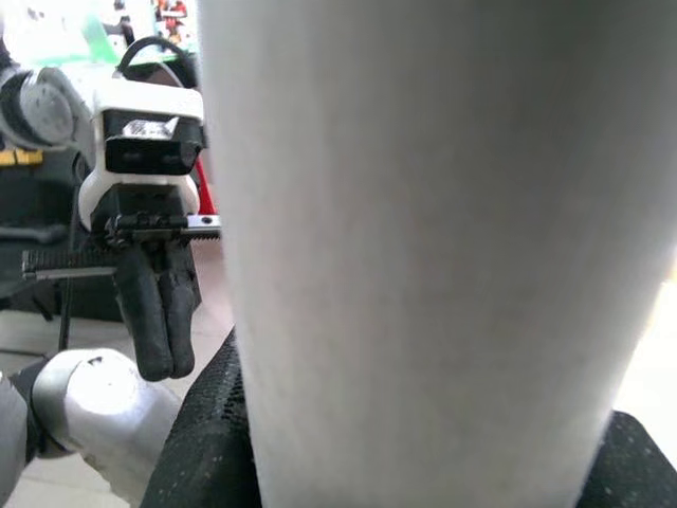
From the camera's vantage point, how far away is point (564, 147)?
0.038 metres

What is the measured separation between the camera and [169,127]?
8.27 inches

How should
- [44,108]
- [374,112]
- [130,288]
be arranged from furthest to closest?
1. [44,108]
2. [130,288]
3. [374,112]

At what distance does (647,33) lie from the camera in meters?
0.036

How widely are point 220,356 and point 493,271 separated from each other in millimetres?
54

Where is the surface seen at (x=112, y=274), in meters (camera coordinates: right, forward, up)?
(-0.117, 0.219, -0.013)

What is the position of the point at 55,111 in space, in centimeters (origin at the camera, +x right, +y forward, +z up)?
(-19.4, 29.0, 9.3)

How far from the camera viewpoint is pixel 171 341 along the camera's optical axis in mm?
201

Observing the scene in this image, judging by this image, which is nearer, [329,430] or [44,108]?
[329,430]

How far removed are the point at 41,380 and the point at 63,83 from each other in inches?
8.25

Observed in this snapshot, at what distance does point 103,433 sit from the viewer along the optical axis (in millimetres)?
310

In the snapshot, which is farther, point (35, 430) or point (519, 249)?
point (35, 430)

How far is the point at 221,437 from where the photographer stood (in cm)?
6.2

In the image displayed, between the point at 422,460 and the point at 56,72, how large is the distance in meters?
0.342

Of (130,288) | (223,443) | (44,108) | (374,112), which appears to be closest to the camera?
(374,112)

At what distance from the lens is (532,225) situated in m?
0.041

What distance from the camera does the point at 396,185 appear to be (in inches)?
1.58

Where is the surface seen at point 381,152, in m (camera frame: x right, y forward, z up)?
(0.004, 0.039, 0.009)

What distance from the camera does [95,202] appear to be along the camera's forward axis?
226mm

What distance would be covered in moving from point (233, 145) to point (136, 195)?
198 mm

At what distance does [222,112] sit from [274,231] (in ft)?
0.047

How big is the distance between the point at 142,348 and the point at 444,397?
17.9cm

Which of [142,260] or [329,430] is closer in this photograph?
[329,430]
